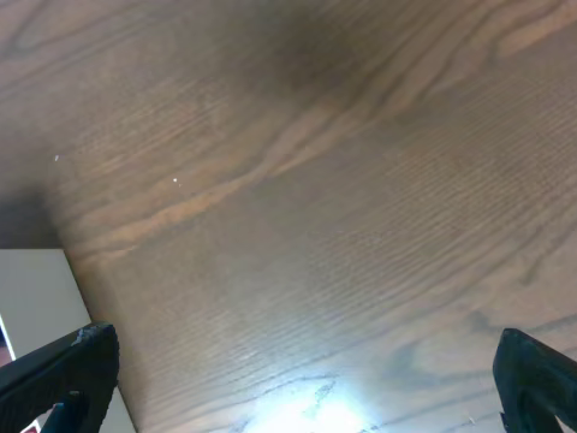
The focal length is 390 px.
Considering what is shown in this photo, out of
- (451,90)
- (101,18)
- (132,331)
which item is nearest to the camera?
(451,90)

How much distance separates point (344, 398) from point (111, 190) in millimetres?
285

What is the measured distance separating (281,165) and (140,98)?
0.155m

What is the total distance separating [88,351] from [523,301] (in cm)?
33.3

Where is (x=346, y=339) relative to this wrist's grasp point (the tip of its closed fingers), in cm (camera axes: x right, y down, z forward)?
(4.7, 7.1, 23.8)

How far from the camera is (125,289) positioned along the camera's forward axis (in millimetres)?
366

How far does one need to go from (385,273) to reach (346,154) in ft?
0.359

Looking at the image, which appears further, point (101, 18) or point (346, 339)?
point (101, 18)

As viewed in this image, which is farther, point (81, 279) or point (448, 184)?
point (81, 279)

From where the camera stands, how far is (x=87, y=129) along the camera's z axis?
0.385m

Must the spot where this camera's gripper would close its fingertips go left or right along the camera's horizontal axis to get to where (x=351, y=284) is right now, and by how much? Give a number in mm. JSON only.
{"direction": "right", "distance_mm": 52}

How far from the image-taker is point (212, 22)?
0.375m

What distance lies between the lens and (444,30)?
34.1 centimetres

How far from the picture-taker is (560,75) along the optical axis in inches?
12.75

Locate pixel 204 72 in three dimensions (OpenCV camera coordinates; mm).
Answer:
(-79, -136, 372)

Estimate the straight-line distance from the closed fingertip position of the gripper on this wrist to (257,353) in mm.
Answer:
264

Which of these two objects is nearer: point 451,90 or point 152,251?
point 451,90

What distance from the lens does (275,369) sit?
13.38 inches

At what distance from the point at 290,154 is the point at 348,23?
0.435 ft

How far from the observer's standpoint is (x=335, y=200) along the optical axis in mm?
344

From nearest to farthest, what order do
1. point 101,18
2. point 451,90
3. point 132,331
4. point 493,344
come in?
point 493,344 → point 451,90 → point 132,331 → point 101,18

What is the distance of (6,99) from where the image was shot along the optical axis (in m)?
0.401

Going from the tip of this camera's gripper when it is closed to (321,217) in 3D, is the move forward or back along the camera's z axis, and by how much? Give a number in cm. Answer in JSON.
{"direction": "forward", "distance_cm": 25.0}

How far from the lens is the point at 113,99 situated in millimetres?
383

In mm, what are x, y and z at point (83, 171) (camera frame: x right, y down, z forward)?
(-197, -44, 382)

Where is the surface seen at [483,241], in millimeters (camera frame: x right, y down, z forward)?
(165, 21, 323)

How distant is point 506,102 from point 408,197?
0.119 meters
